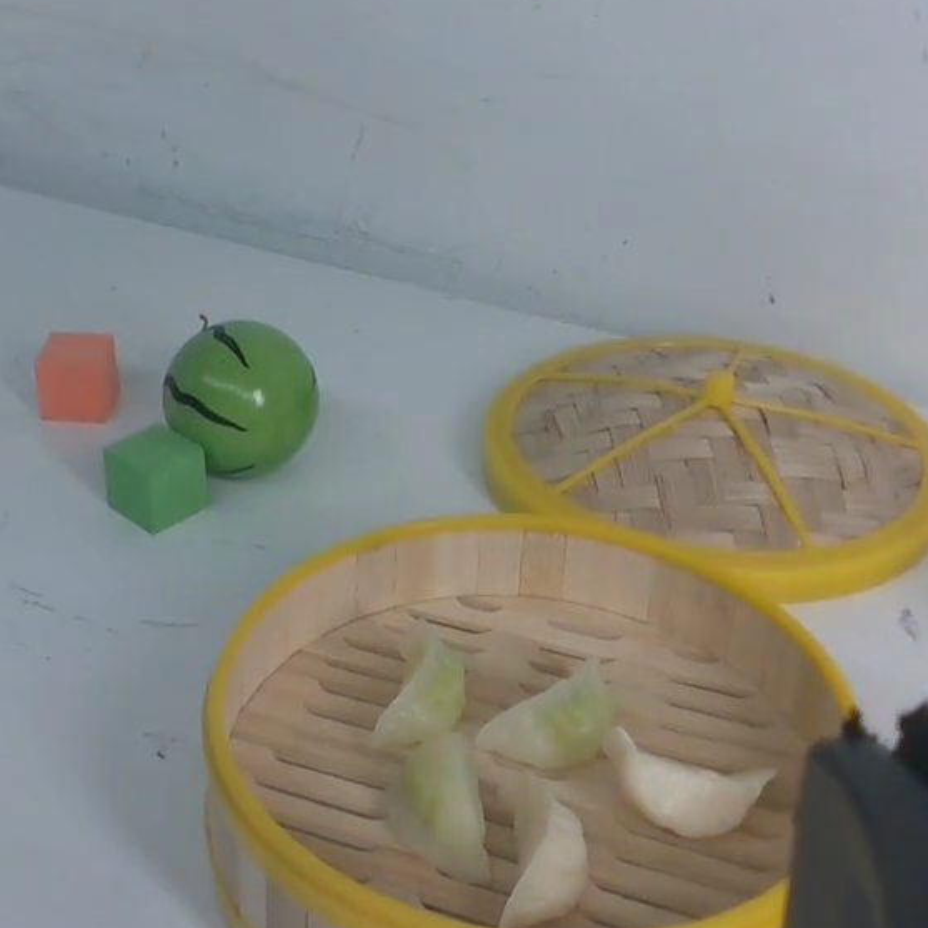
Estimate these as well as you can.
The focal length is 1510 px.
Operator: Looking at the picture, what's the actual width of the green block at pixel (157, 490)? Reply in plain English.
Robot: The real-world width of the green block at pixel (157, 490) is close to 53 millimeters.
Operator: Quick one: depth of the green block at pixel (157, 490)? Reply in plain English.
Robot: In this image, the depth of the green block at pixel (157, 490) is roughly 705 millimeters.
